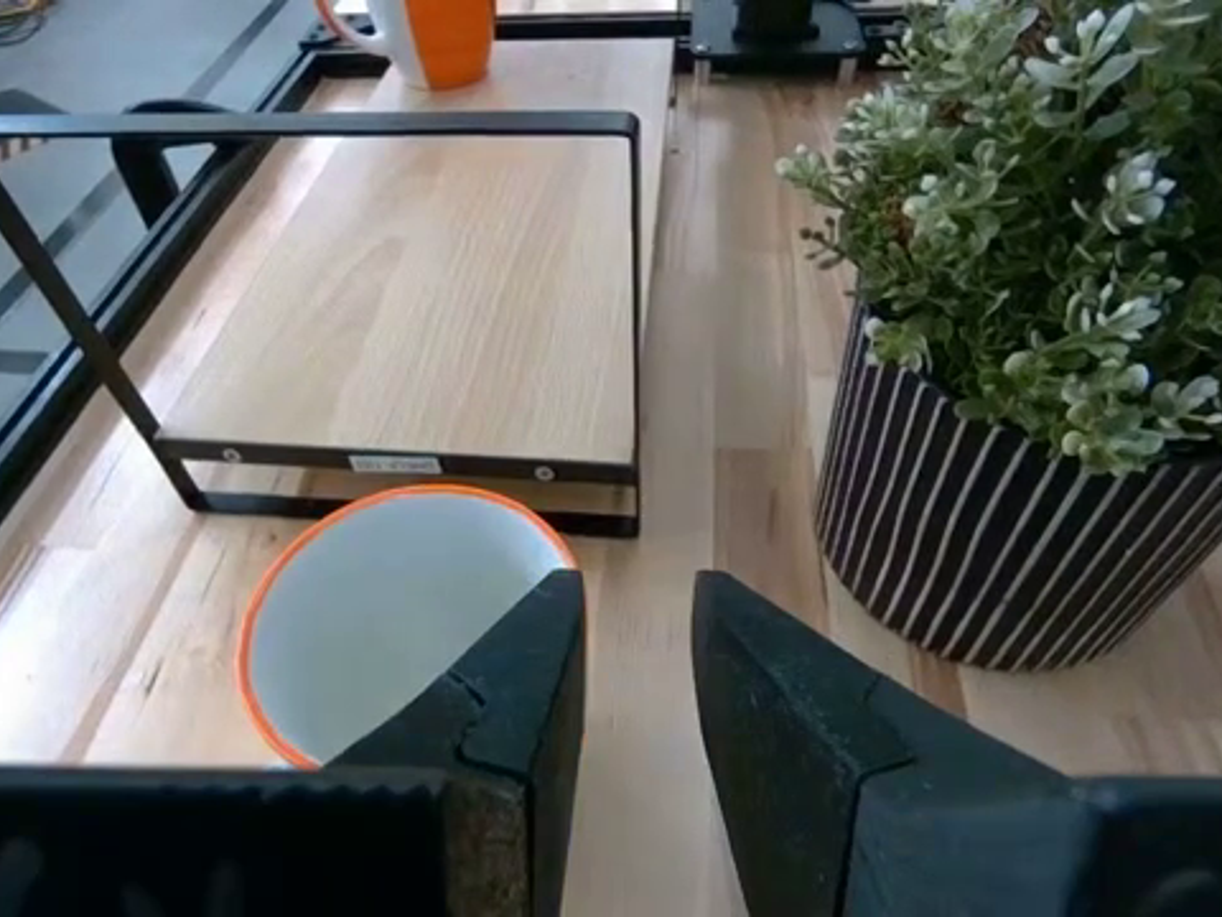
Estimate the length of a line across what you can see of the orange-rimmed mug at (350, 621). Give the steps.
Physical size ≈ 8.2 cm
Edge pixels: (247, 706), (504, 496)
Apparent size = √((504 − 247)² + (706 − 496)²) = 332 px
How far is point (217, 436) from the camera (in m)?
0.337
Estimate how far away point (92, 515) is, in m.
0.376
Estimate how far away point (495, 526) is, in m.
0.231
